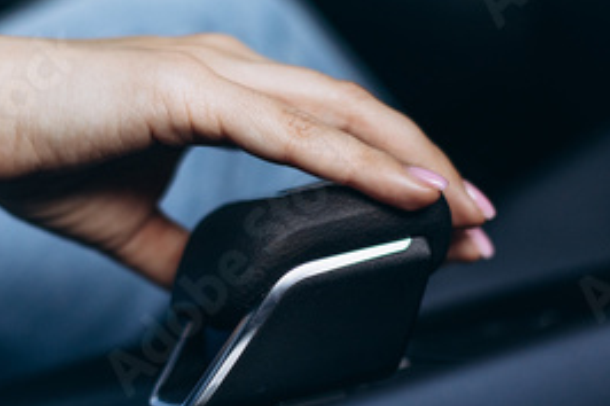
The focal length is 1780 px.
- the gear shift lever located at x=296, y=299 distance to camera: 0.460 m
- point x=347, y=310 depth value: 0.470 m
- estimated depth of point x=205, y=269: 0.475 m
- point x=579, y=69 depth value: 0.674 m
